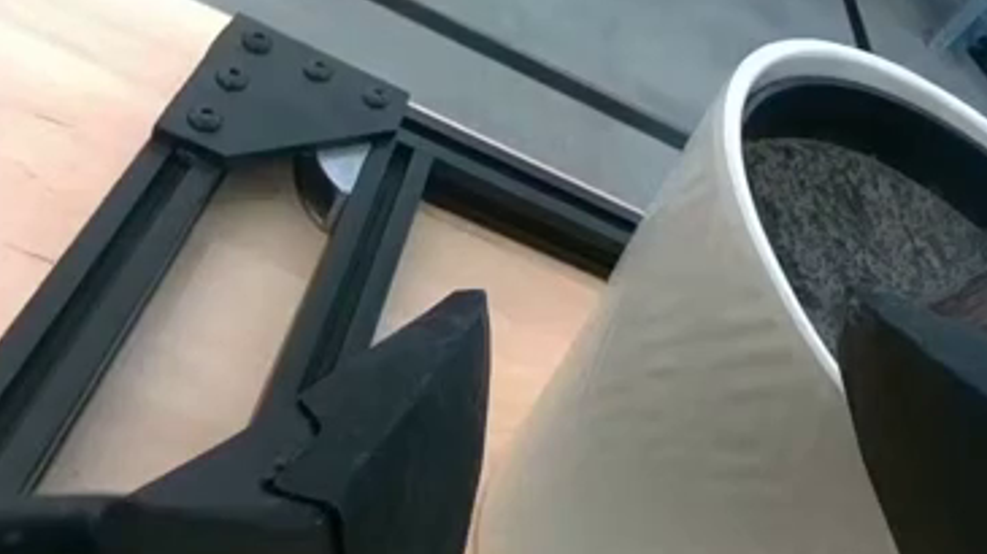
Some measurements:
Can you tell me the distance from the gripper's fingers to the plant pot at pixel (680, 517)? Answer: About 5.3 centimeters.
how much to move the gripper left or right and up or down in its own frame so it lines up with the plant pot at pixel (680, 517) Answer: 0.6 centimeters to the right, 4.8 centimeters down.
